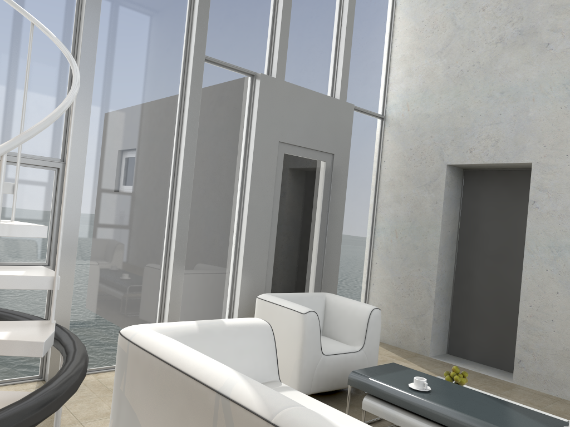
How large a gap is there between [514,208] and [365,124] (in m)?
1.90

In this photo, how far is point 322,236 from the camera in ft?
17.6

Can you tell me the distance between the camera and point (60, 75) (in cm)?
361

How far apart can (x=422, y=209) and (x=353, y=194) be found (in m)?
0.80

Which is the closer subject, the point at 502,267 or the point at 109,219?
the point at 109,219

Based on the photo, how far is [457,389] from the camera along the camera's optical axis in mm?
3072

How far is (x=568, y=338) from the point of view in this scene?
14.2ft

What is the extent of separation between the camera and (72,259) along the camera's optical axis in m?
3.63

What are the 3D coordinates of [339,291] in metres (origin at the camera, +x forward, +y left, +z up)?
(5.72, -0.63, -0.91)

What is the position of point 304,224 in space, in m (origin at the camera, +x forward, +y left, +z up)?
(5.19, -0.21, -0.11)

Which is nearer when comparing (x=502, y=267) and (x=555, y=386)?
(x=555, y=386)

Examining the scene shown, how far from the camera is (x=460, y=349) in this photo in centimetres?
546

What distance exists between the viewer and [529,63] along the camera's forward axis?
479cm

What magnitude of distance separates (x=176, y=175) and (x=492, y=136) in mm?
3169

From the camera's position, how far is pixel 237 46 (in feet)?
15.1

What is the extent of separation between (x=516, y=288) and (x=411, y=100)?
7.85 ft

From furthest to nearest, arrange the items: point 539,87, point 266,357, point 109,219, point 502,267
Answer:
point 502,267, point 539,87, point 109,219, point 266,357

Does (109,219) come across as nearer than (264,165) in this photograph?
Yes

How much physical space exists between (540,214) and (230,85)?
10.3 feet

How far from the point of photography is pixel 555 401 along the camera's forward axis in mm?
4256

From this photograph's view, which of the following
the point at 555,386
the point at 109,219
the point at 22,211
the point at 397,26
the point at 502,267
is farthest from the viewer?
the point at 397,26

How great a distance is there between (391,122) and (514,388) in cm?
319

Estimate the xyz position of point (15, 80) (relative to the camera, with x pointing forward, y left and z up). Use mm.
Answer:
(3421, 1865, 920)
